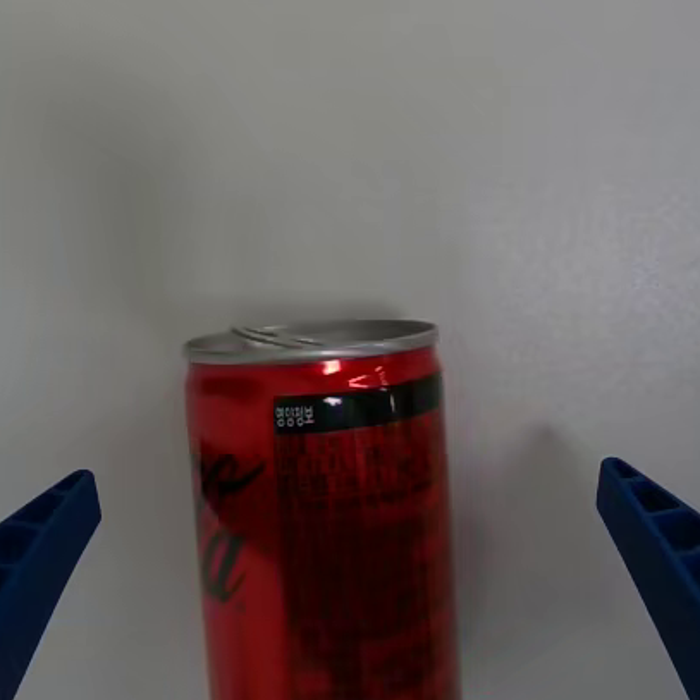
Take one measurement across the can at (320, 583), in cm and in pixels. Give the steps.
True size ≈ 4.8 cm
Opposite edges: (201, 592), (452, 575)
Size in the image = sqrt((452 - 201)^2 + (592 - 575)^2) = 252 px
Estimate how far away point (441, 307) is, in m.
0.161
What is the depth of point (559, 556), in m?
0.159
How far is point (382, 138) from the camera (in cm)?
16.1
